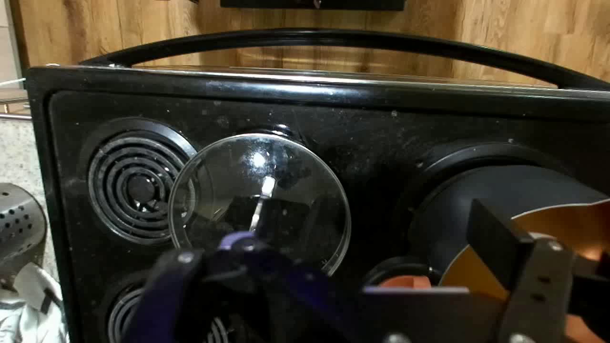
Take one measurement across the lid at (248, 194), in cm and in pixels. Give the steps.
Actual span ≈ 22.4 cm
Endpoints: (175, 182), (349, 212)
Apparent span = √((349 − 175)² + (212 − 182)²) = 177 px
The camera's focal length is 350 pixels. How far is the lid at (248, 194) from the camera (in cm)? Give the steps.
Distance from the camera = focal length × actual span ÷ apparent span = 350 × 22.4 ÷ 177 = 44.3 cm
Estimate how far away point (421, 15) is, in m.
1.174
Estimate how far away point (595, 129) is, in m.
0.388
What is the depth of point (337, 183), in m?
0.416
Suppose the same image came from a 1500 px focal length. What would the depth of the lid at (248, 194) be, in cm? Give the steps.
Distance from the camera = focal length × actual span ÷ apparent span = 1500 × 22.4 ÷ 177 = 189.8 cm
